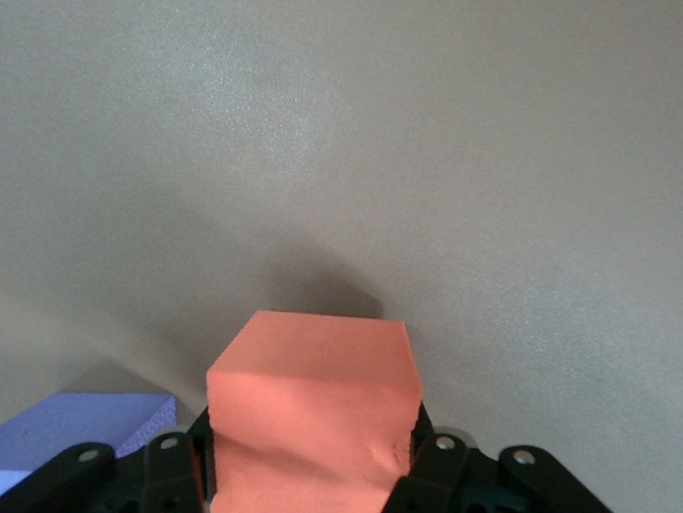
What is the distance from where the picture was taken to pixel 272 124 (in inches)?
7.00

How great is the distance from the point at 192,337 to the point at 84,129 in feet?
0.340

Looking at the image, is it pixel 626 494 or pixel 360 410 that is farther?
pixel 626 494

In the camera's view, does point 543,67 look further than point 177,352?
No

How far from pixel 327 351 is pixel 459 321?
77mm

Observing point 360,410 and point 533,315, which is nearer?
point 360,410

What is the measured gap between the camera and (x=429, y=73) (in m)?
0.173

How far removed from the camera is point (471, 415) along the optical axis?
0.637ft

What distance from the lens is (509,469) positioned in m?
0.104

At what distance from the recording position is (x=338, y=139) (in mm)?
178

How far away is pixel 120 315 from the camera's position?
19.2cm

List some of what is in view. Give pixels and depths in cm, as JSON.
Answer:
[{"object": "orange block", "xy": [310, 418], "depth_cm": 11.9}]

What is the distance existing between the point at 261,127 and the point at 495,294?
0.127 metres

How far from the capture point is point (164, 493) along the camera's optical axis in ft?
0.283

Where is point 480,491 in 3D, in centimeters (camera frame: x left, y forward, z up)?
(-3.4, 10.3, -5.8)

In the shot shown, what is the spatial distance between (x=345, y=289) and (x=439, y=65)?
0.339 ft

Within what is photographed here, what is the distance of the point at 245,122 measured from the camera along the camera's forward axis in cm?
17.8

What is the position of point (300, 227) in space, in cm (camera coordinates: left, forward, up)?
(2.0, 18.4, 1.5)
